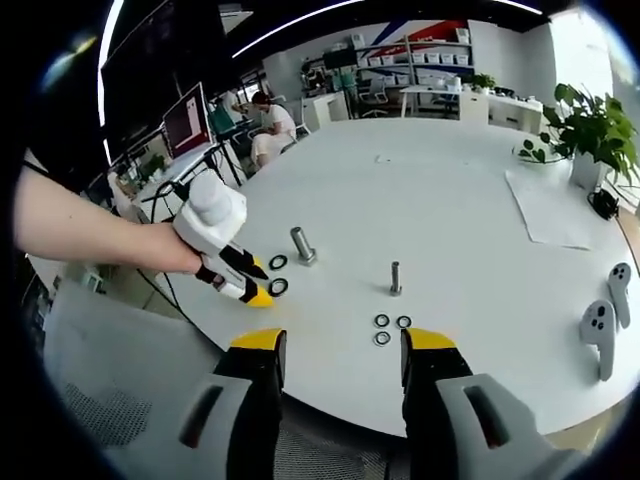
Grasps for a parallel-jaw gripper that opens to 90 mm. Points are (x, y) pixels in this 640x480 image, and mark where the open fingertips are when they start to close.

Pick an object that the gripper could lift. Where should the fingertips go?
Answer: [[386, 272], [406, 288]]

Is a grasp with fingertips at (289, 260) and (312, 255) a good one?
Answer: No

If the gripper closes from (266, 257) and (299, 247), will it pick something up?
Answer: No

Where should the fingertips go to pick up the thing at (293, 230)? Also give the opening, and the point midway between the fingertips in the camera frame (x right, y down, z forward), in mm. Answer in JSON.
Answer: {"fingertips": [[291, 248], [312, 243]], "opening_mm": 36, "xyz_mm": [-53, 12, 330]}

